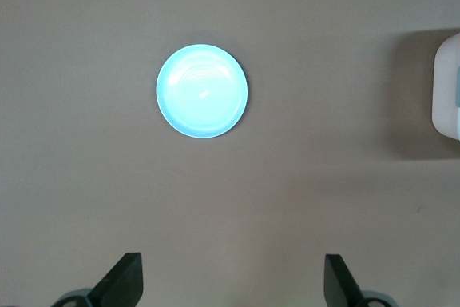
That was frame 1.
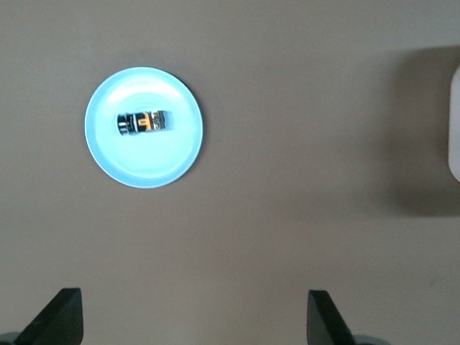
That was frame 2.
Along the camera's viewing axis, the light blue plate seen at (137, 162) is 60.6 cm out.
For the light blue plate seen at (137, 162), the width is 18.5 cm.
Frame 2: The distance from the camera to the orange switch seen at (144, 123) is 56.6 cm.
